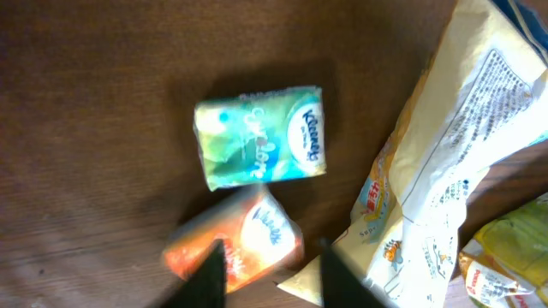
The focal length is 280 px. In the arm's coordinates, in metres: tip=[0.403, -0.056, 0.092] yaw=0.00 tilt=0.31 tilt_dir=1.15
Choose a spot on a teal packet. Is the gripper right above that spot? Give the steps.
Teal packet: at (258, 128)
Going straight down, the gripper lands at: (256, 187)
Error right in the image ~ 0.000 m
Error up in the image ~ 0.037 m
Image right, in the arm's axes = (cos(yaw), sin(yaw)) = (cos(0.00), sin(0.00)) = (1.000, 0.000)
Image up, in the arm's axes = (-sin(yaw), cos(yaw)) = (0.000, 1.000)
Move = error right * image right + error up * image up = 0.000 * (1.000, 0.000) + 0.037 * (0.000, 1.000) = (0.000, 0.037) m
New position = tip + move = (0.403, -0.056) + (0.000, 0.037) = (0.403, -0.019) m
Length of the move = sqrt(0.000**2 + 0.037**2) = 0.037 m
Lined up (within 0.02 m)? 0.037 >= 0.02, so no
